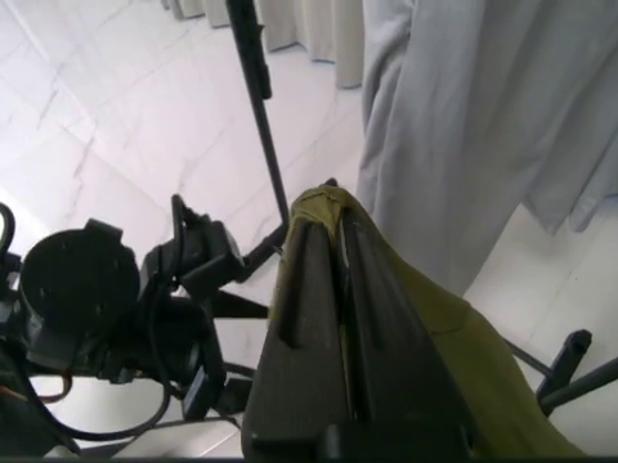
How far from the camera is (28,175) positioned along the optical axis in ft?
4.516

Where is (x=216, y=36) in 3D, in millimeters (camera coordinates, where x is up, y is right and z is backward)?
(827, -392, -1734)

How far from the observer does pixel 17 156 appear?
4.713ft

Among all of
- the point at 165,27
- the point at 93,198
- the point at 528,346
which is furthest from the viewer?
the point at 165,27

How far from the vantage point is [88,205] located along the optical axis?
128.4 cm

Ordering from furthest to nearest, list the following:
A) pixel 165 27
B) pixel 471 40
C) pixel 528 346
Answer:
pixel 165 27
pixel 528 346
pixel 471 40

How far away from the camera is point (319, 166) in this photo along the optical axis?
50.04 inches

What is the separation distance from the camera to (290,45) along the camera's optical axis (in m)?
1.611

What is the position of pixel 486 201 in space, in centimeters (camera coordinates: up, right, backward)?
(3.6, 20.7, -49.3)

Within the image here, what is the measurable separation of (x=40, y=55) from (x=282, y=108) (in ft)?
4.024

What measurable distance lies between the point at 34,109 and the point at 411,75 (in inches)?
68.68

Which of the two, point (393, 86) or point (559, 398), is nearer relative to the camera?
point (393, 86)

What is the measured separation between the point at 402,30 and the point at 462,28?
0.043 m

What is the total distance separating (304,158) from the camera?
1.296 m

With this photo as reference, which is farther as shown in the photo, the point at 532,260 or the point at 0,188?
the point at 0,188

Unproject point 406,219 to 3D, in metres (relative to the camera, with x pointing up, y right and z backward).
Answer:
(0.014, 0.105, -0.457)

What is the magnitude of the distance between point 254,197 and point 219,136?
0.303 metres

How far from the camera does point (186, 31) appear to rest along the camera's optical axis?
5.843 ft

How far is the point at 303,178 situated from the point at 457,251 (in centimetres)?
77.6

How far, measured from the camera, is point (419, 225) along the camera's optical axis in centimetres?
46.3

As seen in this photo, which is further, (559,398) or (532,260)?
(532,260)

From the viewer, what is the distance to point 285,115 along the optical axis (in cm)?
141.5

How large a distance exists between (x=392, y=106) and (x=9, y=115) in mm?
1781
